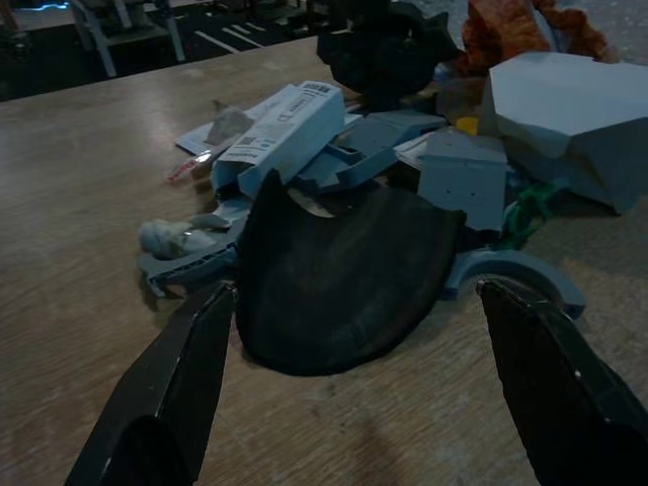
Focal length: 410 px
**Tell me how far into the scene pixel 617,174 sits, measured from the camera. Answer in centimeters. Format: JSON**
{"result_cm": 22.7}

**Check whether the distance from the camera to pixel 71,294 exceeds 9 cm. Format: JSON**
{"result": true}

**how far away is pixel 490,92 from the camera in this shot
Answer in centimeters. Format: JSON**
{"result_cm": 26.1}

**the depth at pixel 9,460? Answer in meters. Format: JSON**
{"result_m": 0.151}

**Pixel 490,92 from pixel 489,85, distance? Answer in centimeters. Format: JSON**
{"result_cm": 0.6}

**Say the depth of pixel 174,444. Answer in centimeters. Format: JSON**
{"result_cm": 6.8}

